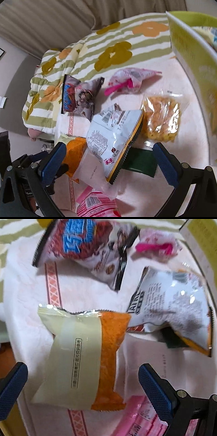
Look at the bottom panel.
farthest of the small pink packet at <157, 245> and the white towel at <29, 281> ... the small pink packet
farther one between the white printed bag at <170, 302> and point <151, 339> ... point <151, 339>
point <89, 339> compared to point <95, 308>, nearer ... point <89, 339>
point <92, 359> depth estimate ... 11.7 cm
